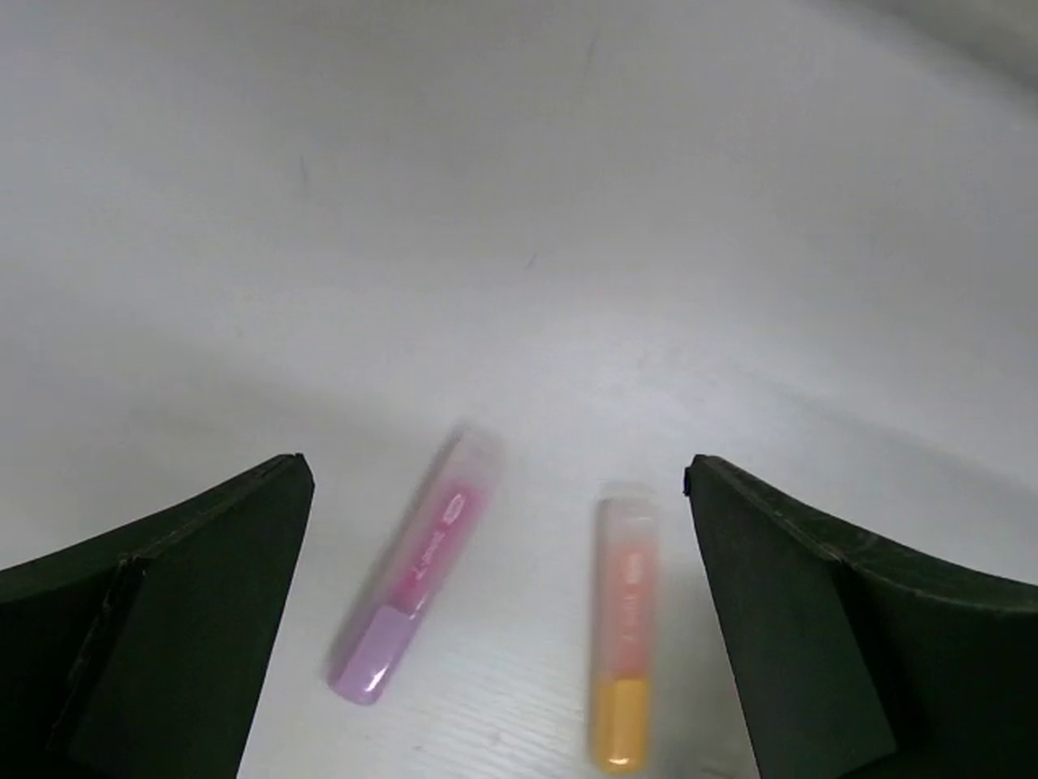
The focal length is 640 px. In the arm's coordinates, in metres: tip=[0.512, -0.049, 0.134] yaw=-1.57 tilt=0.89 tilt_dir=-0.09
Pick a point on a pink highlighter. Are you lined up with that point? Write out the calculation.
Pink highlighter: pixel (456, 499)
Going straight down, the gripper lands at: (479, 435)
Offset right in the image ≈ -0.010 m
Offset up in the image ≈ -0.027 m
Image right, in the arm's axes = (cos(yaw), sin(yaw)) = (cos(-1.57), sin(-1.57)) = (0.001, -1.000)
Image up, in the arm's axes = (-sin(yaw), cos(yaw)) = (1.000, 0.001)
Move = offset right · image right + offset up · image up = -0.010 · (0.001, -1.000) + (-0.027) · (1.000, 0.001) = (-0.027, 0.010) m
Goal = tip + move = (0.512, -0.049) + (-0.027, 0.010) = (0.485, -0.039) m
Length of the move = √((-0.027)² + 0.010²) = 0.029 m
Lined up (within 0.02 m)? 0.029 ≥ 0.02, so no
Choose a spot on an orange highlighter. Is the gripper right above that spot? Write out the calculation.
Orange highlighter: pixel (628, 534)
Going straight down, the gripper lands at: (479, 435)
Offset right in the image ≈ 0.064 m
Offset up in the image ≈ -0.044 m
Image right, in the arm's axes = (cos(yaw), sin(yaw)) = (cos(-1.57), sin(-1.57)) = (0.001, -1.000)
Image up, in the arm's axes = (-sin(yaw), cos(yaw)) = (1.000, 0.001)
Move = offset right · image right + offset up · image up = 0.064 · (0.001, -1.000) + (-0.044) · (1.000, 0.001) = (-0.044, -0.064) m
Goal = tip + move = (0.512, -0.049) + (-0.044, -0.064) = (0.468, -0.113) m
Length of the move = √((-0.044)² + (-0.064)²) = 0.078 m
Lined up (within 0.02 m)? 0.078 ≥ 0.02, so no
